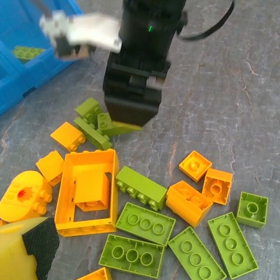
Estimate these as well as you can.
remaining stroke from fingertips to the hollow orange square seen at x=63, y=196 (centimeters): 16.9
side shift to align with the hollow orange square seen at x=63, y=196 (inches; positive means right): -5.5
